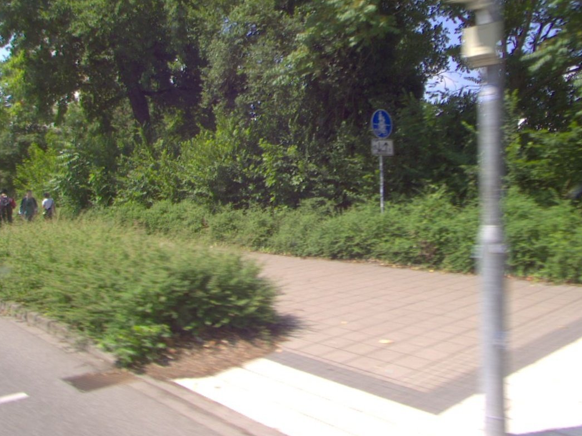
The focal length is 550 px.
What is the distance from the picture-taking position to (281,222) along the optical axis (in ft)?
45.7

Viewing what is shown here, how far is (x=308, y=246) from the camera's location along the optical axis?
12501 mm

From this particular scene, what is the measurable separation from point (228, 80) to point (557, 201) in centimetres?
991

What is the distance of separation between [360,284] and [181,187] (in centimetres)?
1182

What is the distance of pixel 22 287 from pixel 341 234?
249 inches

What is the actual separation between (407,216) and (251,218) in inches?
199

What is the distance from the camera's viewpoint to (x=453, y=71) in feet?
56.9

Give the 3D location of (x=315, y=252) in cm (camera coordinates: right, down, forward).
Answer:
(53, 73, 1211)

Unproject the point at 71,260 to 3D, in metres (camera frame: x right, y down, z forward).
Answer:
(-2.60, 0.49, 6.43)

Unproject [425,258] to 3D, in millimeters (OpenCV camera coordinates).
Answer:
(2498, 724, 10285)

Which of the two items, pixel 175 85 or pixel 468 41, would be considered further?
pixel 175 85

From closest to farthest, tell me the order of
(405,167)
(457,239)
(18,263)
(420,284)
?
(18,263) < (420,284) < (457,239) < (405,167)

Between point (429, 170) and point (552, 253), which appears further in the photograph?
point (429, 170)

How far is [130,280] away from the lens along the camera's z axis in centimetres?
586

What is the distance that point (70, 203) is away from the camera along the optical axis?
908 inches

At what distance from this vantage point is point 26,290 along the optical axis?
23.2ft

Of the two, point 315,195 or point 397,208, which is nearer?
point 397,208

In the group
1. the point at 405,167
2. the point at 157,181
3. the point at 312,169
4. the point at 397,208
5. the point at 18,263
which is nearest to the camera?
the point at 18,263

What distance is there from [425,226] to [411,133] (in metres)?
2.36

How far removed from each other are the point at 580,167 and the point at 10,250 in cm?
978

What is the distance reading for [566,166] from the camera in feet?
31.7

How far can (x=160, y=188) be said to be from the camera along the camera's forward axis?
1852 cm

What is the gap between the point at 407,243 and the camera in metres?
10.4
